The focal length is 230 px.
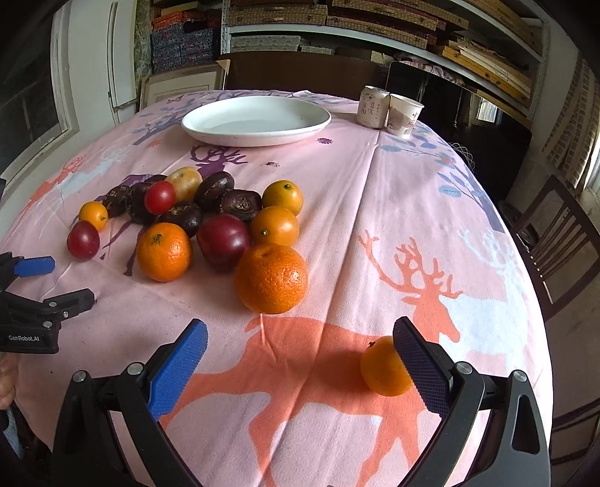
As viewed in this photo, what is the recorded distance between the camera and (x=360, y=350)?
139mm

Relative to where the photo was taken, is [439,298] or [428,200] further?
[428,200]

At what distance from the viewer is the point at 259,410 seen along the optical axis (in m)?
0.107

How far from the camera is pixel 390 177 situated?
11.09 inches

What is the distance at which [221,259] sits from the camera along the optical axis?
0.498ft

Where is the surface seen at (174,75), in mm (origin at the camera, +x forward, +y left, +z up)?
(927, 780, 1103)

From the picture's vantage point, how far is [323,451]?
0.304 feet

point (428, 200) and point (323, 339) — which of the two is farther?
point (428, 200)

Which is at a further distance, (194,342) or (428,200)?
(428,200)

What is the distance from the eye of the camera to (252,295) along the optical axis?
0.429ft

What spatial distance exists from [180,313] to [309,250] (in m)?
0.113

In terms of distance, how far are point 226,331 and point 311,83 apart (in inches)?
50.38

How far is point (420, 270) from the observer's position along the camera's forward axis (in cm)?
18.7

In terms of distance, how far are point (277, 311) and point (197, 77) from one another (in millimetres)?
1461

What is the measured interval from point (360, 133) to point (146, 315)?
437 mm

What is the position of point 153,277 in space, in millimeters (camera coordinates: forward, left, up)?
(143, 108, -16)

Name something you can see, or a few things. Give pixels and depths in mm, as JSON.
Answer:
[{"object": "red tomato", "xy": [159, 197], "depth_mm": 171}, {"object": "plain white plate", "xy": [256, 121], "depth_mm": 375}, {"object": "tablecloth", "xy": [375, 209], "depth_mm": 233}]

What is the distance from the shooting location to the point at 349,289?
17.0cm
